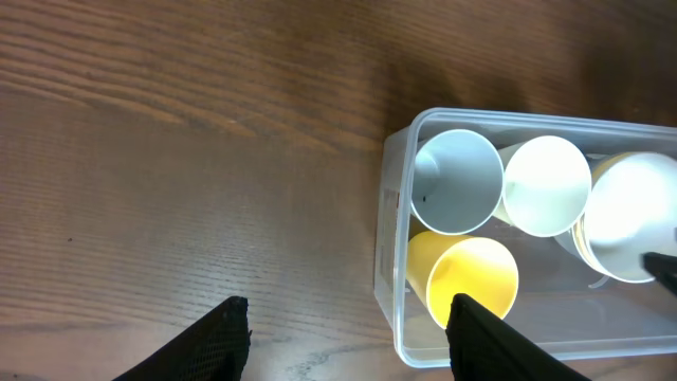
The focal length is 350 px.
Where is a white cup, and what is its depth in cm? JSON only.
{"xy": [457, 186], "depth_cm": 30.1}
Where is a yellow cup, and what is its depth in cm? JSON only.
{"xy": [457, 264], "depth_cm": 31.3}
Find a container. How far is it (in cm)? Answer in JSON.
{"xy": [588, 321], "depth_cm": 39.3}
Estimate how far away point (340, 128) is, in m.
0.321
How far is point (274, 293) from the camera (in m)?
0.322
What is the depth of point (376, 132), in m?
0.328
